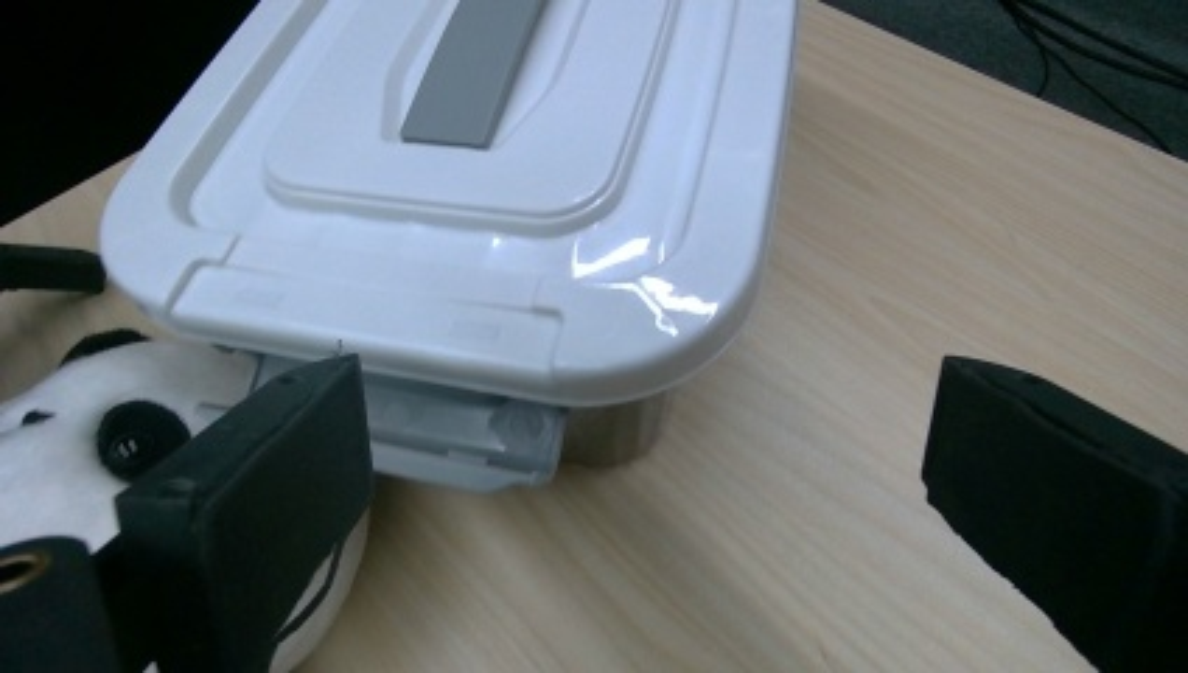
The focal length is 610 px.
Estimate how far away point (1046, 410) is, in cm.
7.3
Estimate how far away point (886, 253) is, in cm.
28.8
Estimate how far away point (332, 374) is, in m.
0.080
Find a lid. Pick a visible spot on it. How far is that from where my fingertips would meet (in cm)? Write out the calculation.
Where the fingertips would meet: at (640, 383), depth ≈ 11.2 cm
Lid: at (446, 189), depth ≈ 15.0 cm
Ahead = object depth - fingertip depth = 15.0 - 11.2 = 3.8 cm
Right of the fingertips ≈ -4.5 cm
Down from the fingertips ≈ -4.5 cm
Straight-line distance = √(ahead² + right² + down²) = √(3.8² + (-4.5)² + (-4.5)²) = 7.4 cm
